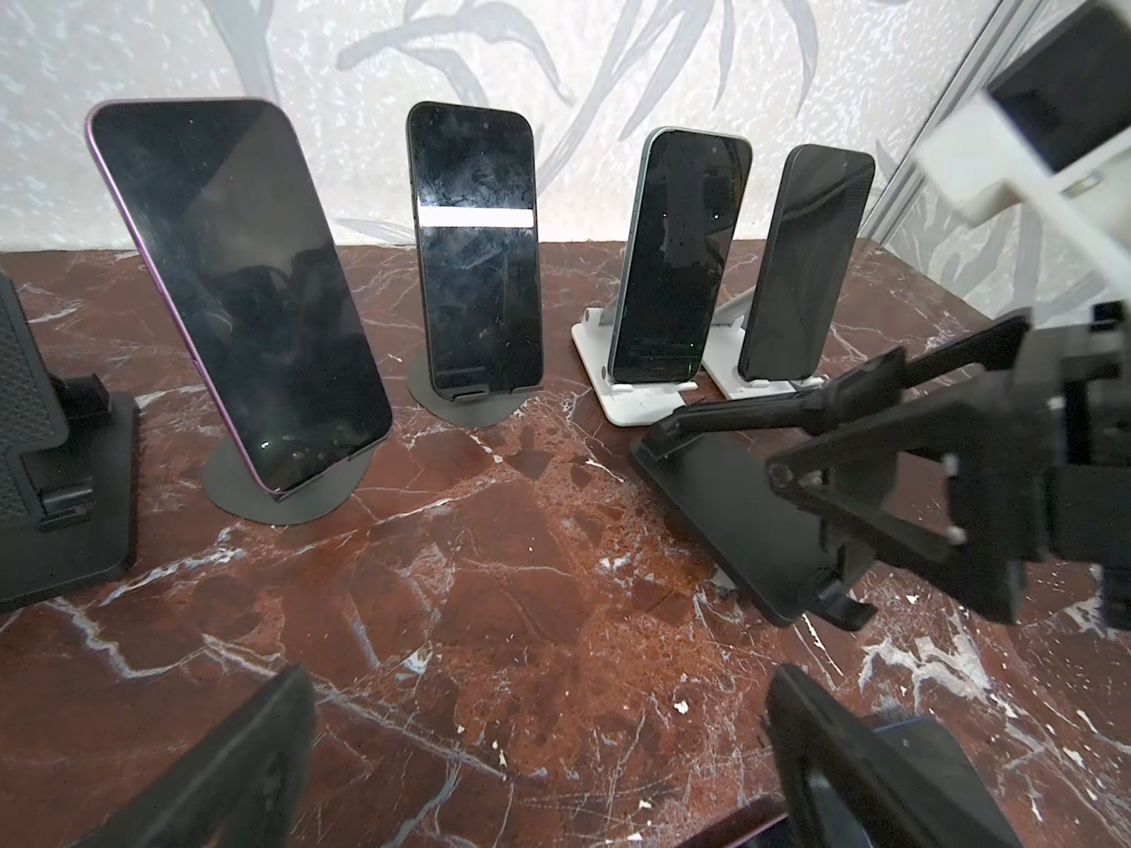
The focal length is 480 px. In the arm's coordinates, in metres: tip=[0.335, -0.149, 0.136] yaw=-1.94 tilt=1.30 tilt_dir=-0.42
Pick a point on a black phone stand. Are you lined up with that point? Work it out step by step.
Black phone stand: pixel (0, 449)
Spot straight below the gripper: (485, 823)
Error right in the image ≈ -0.199 m
Error up in the image ≈ 0.090 m
Image right, in the arm's axes = (cos(yaw), sin(yaw)) = (cos(-1.94), sin(-1.94)) = (-0.361, -0.933)
Image up, in the arm's axes = (-sin(yaw), cos(yaw)) = (0.933, -0.361)
Move = error right × image right + error up × image up = -0.199 × (-0.361, -0.933) + 0.090 × (0.933, -0.361) = (0.156, 0.153) m
Goal = tip + move = (0.335, -0.149) + (0.156, 0.153) = (0.491, 0.004) m
Length of the move = √(0.156² + 0.153²) = 0.219 m
Lined up (within 0.02 m)? 0.219 ≥ 0.02, so no
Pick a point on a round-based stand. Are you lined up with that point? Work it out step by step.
Round-based stand: pixel (476, 413)
Spot straight below the gripper: (485, 823)
Error right in the image ≈ -0.024 m
Error up in the image ≈ 0.204 m
Image right, in the arm's axes = (cos(yaw), sin(yaw)) = (cos(-1.94), sin(-1.94)) = (-0.361, -0.933)
Image up, in the arm's axes = (-sin(yaw), cos(yaw)) = (0.933, -0.361)
Move = error right × image right + error up × image up = -0.024 × (-0.361, -0.933) + 0.204 × (0.933, -0.361) = (0.199, -0.051) m
Goal = tip + move = (0.335, -0.149) + (0.199, -0.051) = (0.534, -0.200) m
Length of the move = √(0.199² + (-0.051)²) = 0.205 m
Lined up (within 0.02 m)? 0.205 ≥ 0.02, so no
